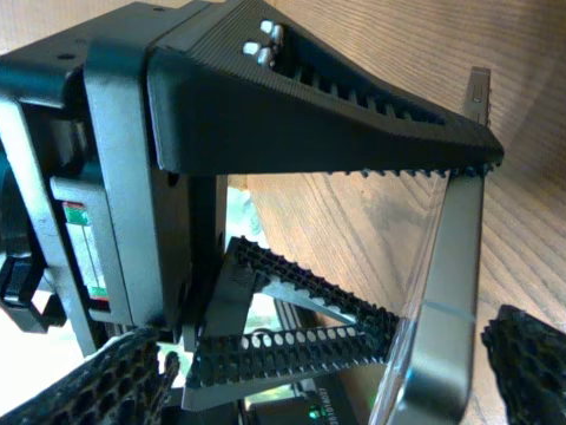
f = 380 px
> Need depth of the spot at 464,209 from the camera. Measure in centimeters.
7.9 centimetres
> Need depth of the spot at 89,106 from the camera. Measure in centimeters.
6.7 centimetres
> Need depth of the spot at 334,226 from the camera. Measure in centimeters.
39.8 centimetres
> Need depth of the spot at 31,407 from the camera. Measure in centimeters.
6.3 centimetres
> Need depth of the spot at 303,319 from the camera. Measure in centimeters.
43.5 centimetres
